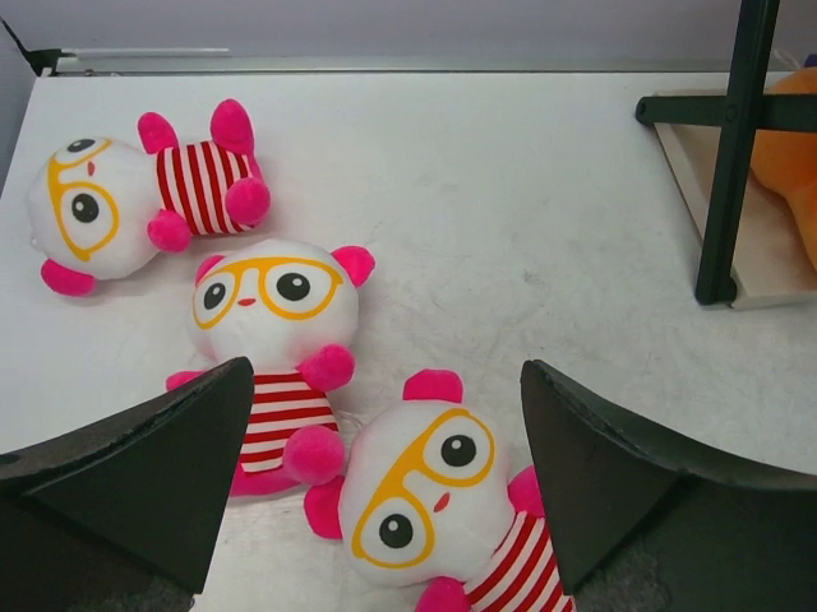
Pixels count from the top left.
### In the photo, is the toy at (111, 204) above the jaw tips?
yes

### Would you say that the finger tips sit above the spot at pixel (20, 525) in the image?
yes

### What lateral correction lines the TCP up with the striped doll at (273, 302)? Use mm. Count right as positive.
-84

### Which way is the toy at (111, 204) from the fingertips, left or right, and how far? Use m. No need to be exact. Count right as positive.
-0.22

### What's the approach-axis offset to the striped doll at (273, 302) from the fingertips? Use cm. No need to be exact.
13

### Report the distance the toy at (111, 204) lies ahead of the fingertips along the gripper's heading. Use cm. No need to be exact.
21

